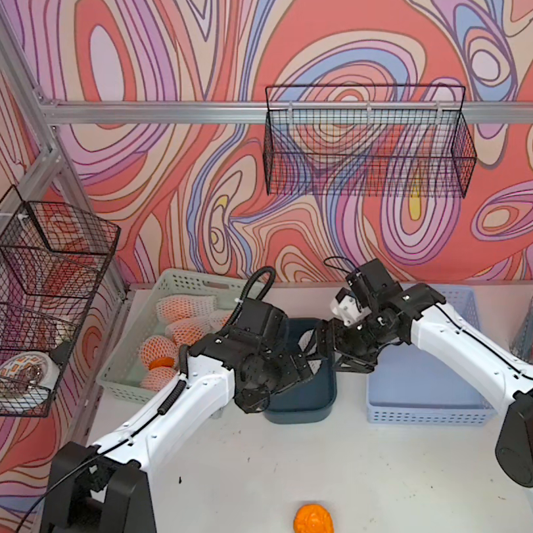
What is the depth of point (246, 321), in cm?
69.9
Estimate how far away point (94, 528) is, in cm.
44.5
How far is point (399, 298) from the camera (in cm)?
68.6
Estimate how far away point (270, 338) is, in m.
0.710
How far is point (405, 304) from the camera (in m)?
0.682
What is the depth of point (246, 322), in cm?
70.0
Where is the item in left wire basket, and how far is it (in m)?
(27, 376), 0.715 m
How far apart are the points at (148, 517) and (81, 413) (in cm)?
68.6
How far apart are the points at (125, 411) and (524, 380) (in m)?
0.781
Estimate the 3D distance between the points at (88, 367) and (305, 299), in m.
0.534
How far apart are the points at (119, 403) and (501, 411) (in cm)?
75.9
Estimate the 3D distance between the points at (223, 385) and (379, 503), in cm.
44.7
